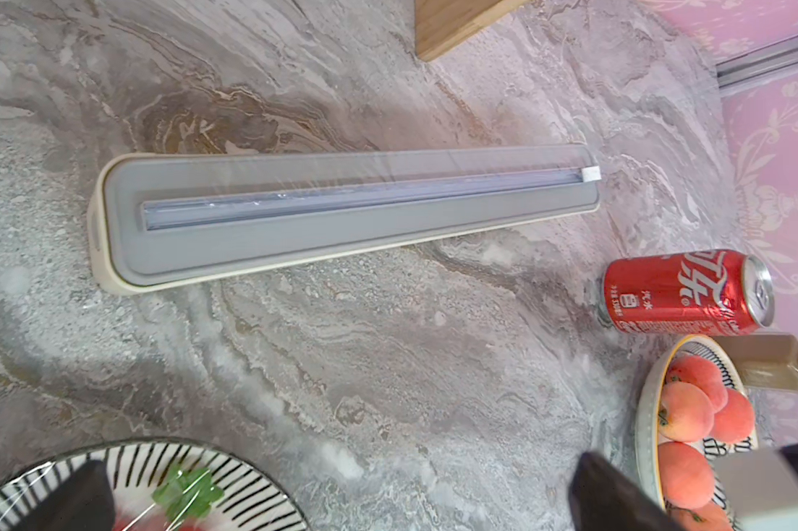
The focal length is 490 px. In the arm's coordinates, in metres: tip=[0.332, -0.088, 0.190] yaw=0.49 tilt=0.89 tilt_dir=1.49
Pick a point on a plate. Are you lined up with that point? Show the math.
Plate: at (255, 521)
Going straight down, the gripper lands at: (144, 390)
Offset right in the image ≈ 0.051 m
Offset up in the image ≈ -0.058 m
Image right, in the arm's axes = (cos(yaw), sin(yaw)) = (cos(0.49), sin(0.49)) = (0.882, 0.471)
Image up, in the arm's axes = (-sin(yaw), cos(yaw)) = (-0.471, 0.882)
Move = offset right * image right + offset up * image up = 0.051 * (0.882, 0.471) + (-0.058) * (-0.471, 0.882) = (0.072, -0.027) m
New position = tip + move = (0.332, -0.088) + (0.072, -0.027) = (0.404, -0.115) m
Distance to move = sqrt(0.072^2 + (-0.027)^2) = 0.077 m
Lined up (within 0.02 m)? 0.077 >= 0.02, so no
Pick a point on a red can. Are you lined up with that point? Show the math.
Red can: at (689, 292)
Going straight down, the gripper lands at: (144, 390)
Offset right in the image ≈ 0.399 m
Offset up in the image ≈ 0.053 m
Image right, in the arm's axes = (cos(yaw), sin(yaw)) = (cos(0.49), sin(0.49)) = (0.882, 0.471)
Image up, in the arm's axes = (-sin(yaw), cos(yaw)) = (-0.471, 0.882)
Move = offset right * image right + offset up * image up = 0.399 * (0.882, 0.471) + 0.053 * (-0.471, 0.882) = (0.327, 0.235) m
New position = tip + move = (0.332, -0.088) + (0.327, 0.235) = (0.659, 0.147) m
Distance to move = sqrt(0.327^2 + 0.235^2) = 0.403 m
Lined up (within 0.02 m)? 0.403 >= 0.02, so no
